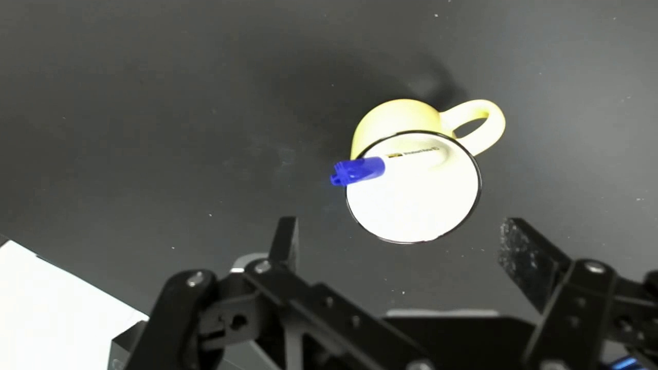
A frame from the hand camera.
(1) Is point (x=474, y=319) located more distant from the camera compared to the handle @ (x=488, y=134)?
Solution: nope
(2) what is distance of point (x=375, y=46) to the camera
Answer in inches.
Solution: about 11.8 in
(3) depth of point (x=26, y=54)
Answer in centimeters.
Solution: about 32.3 cm
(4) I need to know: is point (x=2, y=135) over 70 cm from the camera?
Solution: nope
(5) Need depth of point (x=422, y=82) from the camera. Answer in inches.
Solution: about 12.3 in
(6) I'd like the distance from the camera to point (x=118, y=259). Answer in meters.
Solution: about 0.442 m
